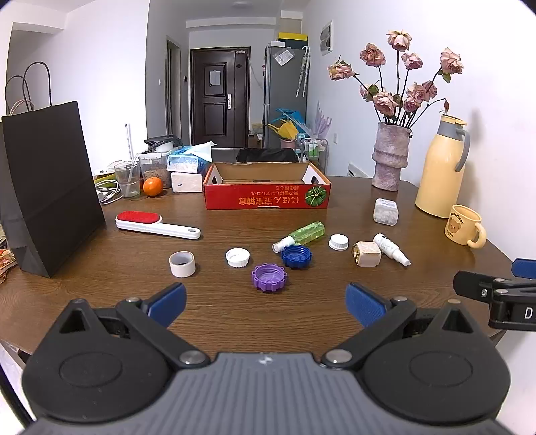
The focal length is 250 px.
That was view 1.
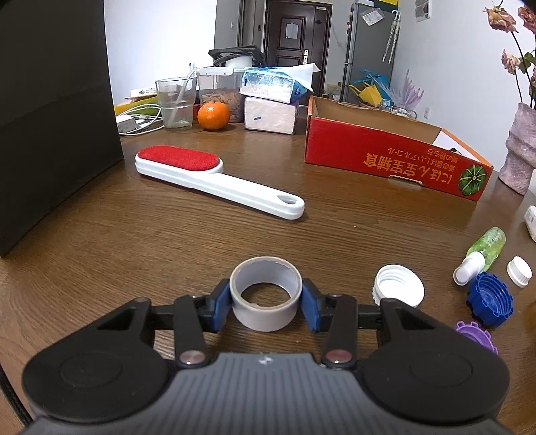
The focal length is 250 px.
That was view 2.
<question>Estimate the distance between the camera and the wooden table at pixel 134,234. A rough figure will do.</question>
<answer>22 centimeters</answer>
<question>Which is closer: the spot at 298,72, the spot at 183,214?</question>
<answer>The spot at 183,214</answer>
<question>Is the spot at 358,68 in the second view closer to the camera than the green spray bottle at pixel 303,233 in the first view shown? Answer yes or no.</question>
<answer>No</answer>
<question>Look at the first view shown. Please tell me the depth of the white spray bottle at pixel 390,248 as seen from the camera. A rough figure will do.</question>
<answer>47 centimeters</answer>
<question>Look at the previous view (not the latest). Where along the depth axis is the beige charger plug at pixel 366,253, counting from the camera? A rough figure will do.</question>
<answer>44 centimeters</answer>
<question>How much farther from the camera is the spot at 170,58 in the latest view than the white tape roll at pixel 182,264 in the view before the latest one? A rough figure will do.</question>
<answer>183 centimeters</answer>
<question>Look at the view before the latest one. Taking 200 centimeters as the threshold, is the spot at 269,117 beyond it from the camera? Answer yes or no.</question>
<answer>Yes</answer>
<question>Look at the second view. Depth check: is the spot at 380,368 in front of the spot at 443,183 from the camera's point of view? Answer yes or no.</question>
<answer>Yes</answer>
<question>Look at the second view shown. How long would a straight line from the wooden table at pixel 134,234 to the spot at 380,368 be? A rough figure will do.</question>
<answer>23 centimeters</answer>
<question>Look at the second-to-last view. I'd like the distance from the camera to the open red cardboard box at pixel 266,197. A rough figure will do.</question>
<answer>65 centimeters</answer>
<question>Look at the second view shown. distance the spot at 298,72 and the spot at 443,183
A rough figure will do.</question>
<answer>35 centimeters</answer>
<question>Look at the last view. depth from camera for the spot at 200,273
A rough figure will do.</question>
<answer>19 centimeters</answer>
